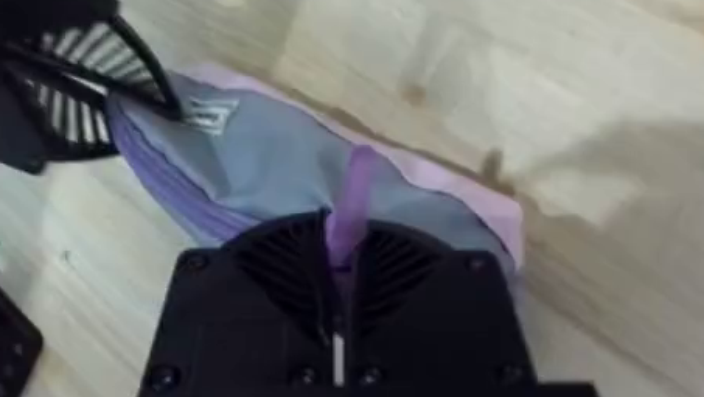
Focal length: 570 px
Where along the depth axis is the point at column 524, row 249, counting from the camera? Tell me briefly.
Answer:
Depth: 28.3 cm.
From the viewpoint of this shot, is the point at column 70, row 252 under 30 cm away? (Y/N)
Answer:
N
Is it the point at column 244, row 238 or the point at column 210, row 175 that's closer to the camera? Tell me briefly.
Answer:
Looks like the point at column 244, row 238.
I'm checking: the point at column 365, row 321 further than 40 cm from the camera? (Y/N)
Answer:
N
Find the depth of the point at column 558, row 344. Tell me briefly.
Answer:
Maybe 28.1 cm.
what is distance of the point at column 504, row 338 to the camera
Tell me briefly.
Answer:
14.2 cm or so.
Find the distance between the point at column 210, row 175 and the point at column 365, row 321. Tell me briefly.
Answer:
It comes to 12.1 cm.
